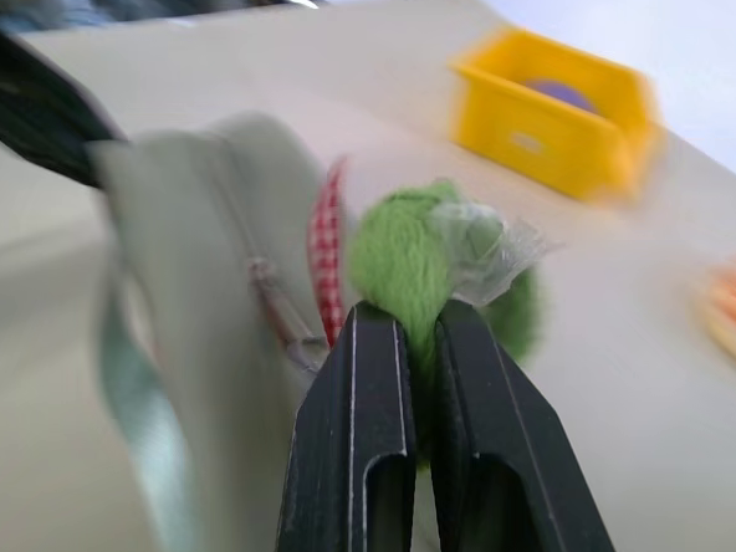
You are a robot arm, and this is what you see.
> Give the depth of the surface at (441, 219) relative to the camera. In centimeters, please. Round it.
Around 9 cm.
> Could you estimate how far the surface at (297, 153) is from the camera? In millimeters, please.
I'd estimate 202 mm.
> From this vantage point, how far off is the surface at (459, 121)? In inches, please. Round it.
18 in from the camera.
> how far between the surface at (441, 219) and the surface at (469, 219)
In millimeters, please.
Best guess: 10 mm.
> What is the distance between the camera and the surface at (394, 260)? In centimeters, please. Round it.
Depth: 8 cm.
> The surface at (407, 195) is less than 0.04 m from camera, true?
No
